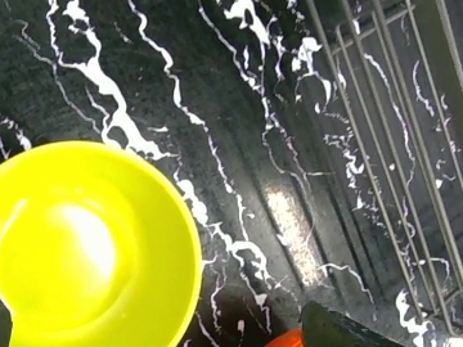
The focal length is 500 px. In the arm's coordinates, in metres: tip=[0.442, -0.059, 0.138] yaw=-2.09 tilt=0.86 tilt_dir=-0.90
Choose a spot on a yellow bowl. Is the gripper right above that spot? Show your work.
Yellow bowl: at (75, 233)
Where the gripper would land: (70, 265)
Offset right in the picture ≈ 0.003 m
Offset up in the picture ≈ 0.017 m
Picture right, in the arm's axes = (cos(yaw), sin(yaw)) = (cos(-2.09), sin(-2.09)) = (-0.496, -0.868)
Picture up, in the arm's axes = (-sin(yaw), cos(yaw)) = (0.868, -0.496)
Move = offset right · picture right + offset up · picture up = 0.003 · (-0.496, -0.868) + 0.017 · (0.868, -0.496) = (0.013, -0.011) m
Target = tip + move = (0.442, -0.059) + (0.013, -0.011) = (0.455, -0.070) m
Length of the move = √(0.013² + (-0.011)²) = 0.017 m
Lined up (within 0.02 m)? 0.017 < 0.02, so yes
